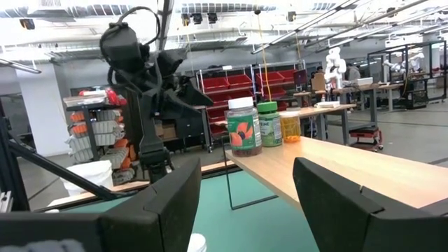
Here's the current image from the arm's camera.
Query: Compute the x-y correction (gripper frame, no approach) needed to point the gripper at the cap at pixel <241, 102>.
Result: 2.3 cm to the right; 6.0 cm down
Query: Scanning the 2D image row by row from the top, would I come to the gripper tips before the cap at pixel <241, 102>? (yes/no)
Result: no
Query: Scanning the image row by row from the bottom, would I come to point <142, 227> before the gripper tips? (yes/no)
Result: yes
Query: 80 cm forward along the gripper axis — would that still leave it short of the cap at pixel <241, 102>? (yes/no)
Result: no
